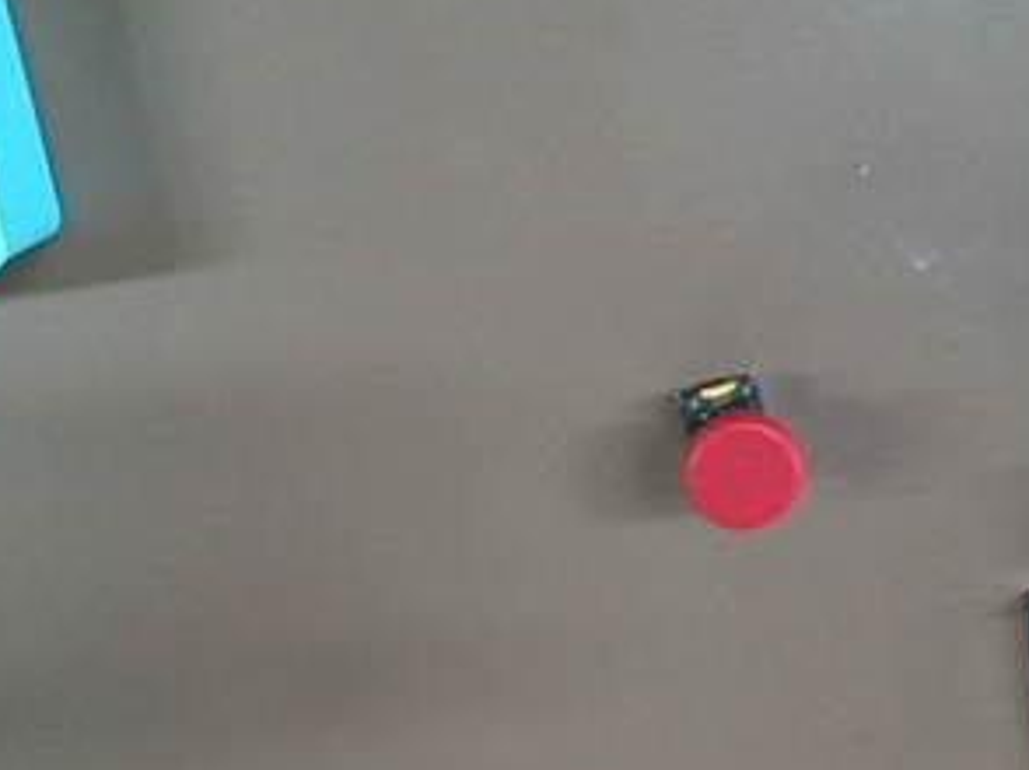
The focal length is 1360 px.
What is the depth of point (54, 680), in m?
0.530
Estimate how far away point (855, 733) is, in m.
0.535
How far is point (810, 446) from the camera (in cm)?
50.2
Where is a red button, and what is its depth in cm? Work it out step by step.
Pixel: (743, 456)
Opposite edges: (684, 470), (803, 470)
Apparent span = 803 - 684 = 119 px
True span ≈ 3.8 cm
Distance from the camera = focal length × true span / apparent span = 1360 × 3.8 / 119 = 43.4 cm
